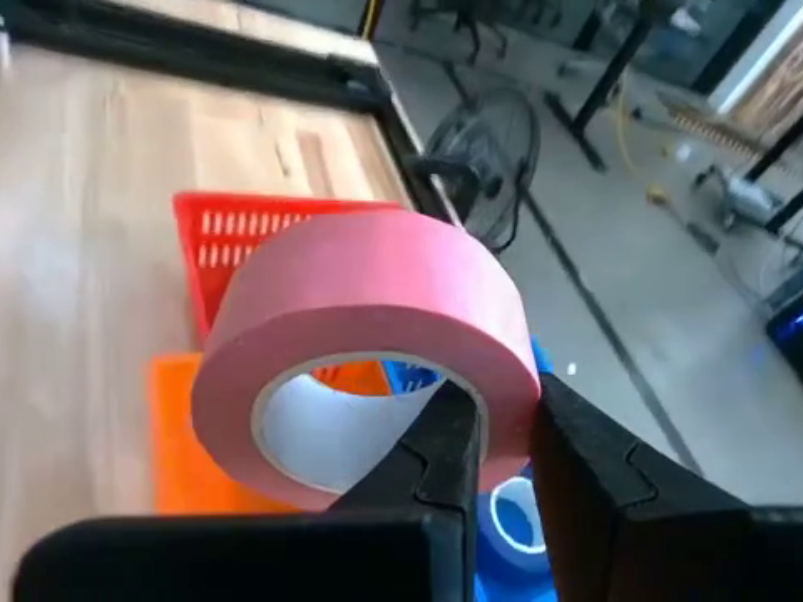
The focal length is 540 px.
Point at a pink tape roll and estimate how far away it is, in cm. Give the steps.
Position in the image: (373, 285)
Endpoints: (198, 377), (528, 338)
Apparent span = sqrt((528 - 198)**2 + (377 - 338)**2) = 332 px
Physical span ~ 5.6 cm
Distance = focal length * physical span / apparent span = 540 * 5.6 / 332 = 9.1 cm
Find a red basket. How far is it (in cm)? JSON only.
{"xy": [230, 223], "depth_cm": 33.5}
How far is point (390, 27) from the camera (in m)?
3.18
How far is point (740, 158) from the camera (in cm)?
406.4
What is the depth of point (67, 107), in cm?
40.0
